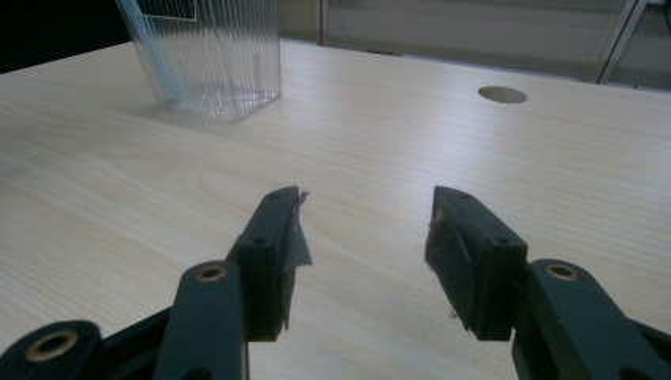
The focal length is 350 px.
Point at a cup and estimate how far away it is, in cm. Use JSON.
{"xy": [214, 54], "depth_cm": 27.1}
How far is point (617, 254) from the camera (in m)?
0.186
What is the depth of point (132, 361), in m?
0.058
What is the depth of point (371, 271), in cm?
17.6
